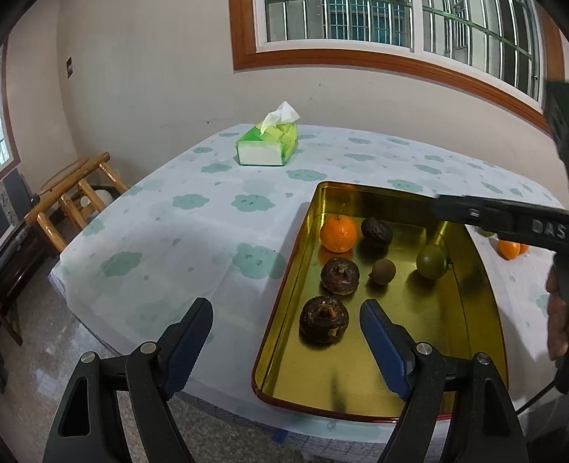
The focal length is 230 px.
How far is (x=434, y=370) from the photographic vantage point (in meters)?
0.056

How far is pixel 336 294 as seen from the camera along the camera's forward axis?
0.652ft

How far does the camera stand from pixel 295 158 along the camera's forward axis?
1.500 feet

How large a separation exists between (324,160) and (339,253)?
0.860 ft

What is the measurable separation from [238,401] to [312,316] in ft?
0.282

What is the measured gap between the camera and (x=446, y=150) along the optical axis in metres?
0.547

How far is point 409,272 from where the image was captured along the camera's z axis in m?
0.215

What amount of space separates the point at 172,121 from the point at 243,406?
134.0cm

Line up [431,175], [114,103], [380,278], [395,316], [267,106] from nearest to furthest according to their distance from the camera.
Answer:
[395,316] → [380,278] → [431,175] → [267,106] → [114,103]

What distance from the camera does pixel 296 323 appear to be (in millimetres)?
181

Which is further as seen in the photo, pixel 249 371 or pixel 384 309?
pixel 384 309

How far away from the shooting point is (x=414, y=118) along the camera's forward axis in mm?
695

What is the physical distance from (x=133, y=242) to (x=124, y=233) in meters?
0.041

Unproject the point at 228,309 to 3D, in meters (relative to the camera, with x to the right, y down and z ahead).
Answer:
(-0.050, 0.070, 0.195)

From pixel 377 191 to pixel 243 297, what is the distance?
191 mm

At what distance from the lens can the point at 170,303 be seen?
0.653 ft

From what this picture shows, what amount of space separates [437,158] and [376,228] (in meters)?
0.442

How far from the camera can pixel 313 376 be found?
14.4cm

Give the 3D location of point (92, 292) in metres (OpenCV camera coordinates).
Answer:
(-0.238, 0.072, 0.202)

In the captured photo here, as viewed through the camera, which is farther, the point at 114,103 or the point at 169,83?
the point at 114,103

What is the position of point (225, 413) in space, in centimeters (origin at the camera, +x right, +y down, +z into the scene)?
(-4.3, 13.1, 12.4)

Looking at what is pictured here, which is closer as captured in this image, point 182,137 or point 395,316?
point 395,316

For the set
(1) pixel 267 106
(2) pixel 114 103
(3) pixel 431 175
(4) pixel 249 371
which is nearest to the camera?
(4) pixel 249 371
